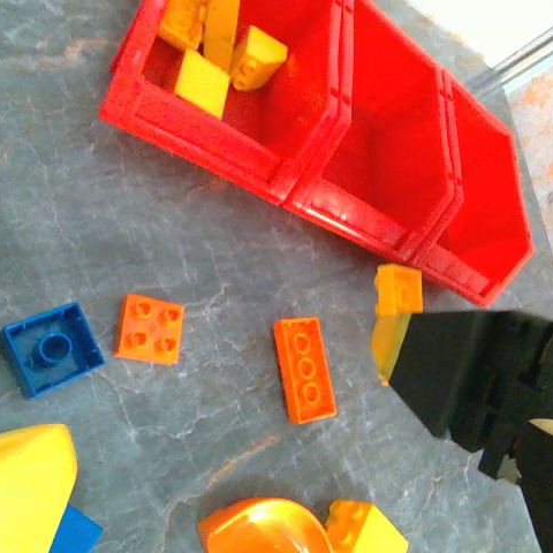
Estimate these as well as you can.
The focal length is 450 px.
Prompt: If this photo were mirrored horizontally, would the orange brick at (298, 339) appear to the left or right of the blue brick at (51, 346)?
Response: Left.

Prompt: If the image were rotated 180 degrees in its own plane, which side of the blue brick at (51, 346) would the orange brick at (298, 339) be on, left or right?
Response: Left.

